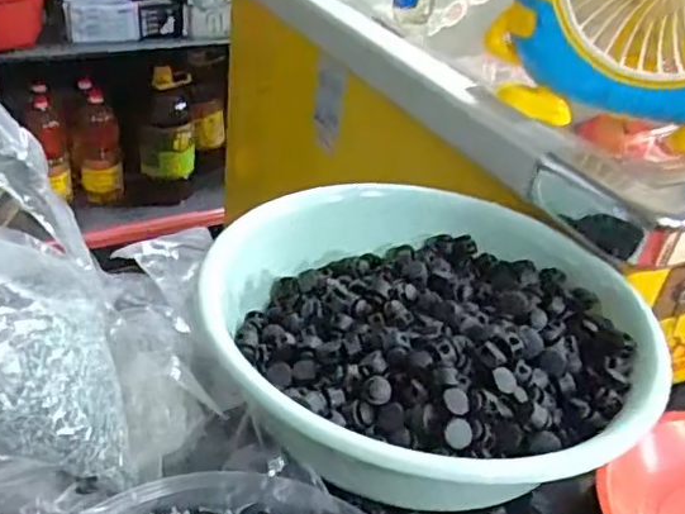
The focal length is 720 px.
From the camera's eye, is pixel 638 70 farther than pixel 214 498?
Yes

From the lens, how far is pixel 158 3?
5.719ft

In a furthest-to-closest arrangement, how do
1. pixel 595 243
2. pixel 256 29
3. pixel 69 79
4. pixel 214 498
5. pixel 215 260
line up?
1. pixel 69 79
2. pixel 256 29
3. pixel 595 243
4. pixel 215 260
5. pixel 214 498

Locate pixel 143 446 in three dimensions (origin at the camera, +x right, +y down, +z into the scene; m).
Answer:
(-0.128, 0.122, 0.446)

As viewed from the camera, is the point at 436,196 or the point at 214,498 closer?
the point at 214,498

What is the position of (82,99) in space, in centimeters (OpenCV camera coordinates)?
(-68.7, -41.8, 186.6)

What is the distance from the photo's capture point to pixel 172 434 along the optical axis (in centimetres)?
45.6

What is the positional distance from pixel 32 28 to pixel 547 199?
143.0cm

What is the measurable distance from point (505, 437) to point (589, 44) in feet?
1.34

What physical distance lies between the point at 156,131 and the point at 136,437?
158.9cm

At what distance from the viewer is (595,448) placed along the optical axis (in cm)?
42.0

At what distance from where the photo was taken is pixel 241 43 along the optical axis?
4.164ft

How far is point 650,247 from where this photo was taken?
1.832ft

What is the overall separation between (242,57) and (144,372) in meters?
0.91

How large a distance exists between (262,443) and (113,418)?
0.313 feet

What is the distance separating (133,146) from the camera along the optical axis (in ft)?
6.32

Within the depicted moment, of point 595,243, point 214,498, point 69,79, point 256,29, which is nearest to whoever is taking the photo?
point 214,498

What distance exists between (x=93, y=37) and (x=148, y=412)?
1.44 metres

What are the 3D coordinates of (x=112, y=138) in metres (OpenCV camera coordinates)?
(-0.627, -0.322, 1.919)

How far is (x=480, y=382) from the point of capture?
434 millimetres

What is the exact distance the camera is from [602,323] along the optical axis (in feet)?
1.72

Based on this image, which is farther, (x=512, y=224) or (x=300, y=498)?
(x=512, y=224)

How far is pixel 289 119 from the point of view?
4.291ft
